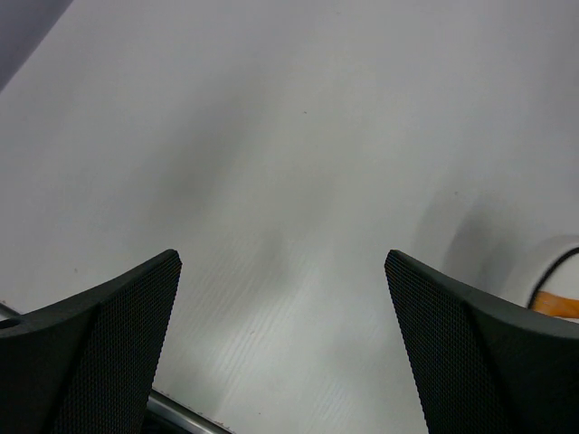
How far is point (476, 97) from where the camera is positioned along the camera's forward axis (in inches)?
14.64

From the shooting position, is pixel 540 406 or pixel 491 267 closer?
pixel 540 406

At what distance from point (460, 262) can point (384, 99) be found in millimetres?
182

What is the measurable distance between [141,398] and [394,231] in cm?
28.3

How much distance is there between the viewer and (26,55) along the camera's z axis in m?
0.311

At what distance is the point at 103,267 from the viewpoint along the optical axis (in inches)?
12.18

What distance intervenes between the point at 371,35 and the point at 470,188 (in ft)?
0.613

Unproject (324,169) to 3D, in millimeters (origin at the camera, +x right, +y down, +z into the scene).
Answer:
(33, -48, 343)

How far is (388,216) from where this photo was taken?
13.76 inches

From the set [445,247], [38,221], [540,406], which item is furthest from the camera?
[445,247]

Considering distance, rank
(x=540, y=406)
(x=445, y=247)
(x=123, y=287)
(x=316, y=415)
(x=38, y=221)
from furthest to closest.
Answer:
(x=445, y=247)
(x=316, y=415)
(x=38, y=221)
(x=123, y=287)
(x=540, y=406)

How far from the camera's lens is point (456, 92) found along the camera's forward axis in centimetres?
36.9

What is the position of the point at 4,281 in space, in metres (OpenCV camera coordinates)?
(-0.242, 0.053, 0.298)

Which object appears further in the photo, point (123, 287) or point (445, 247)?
point (445, 247)

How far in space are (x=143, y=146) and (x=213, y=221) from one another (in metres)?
0.092

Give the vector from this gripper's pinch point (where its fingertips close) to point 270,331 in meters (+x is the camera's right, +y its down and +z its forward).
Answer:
(-0.015, 0.085, 0.178)

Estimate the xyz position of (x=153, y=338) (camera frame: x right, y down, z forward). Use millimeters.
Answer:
(-48, 42, 124)

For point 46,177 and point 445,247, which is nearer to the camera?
point 46,177

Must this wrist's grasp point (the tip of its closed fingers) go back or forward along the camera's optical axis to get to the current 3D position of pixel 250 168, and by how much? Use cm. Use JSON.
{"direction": "forward", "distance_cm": 18.3}

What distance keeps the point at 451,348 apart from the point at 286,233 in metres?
0.245

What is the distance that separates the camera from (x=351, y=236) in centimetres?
34.3

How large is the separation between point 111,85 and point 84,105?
3.0cm

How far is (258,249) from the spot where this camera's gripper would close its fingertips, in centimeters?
18.3

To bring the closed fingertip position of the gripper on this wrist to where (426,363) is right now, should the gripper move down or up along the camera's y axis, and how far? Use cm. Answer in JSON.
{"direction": "down", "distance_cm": 2.8}

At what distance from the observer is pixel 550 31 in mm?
392

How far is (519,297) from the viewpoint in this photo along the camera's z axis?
365mm

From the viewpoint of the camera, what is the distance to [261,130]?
336 mm
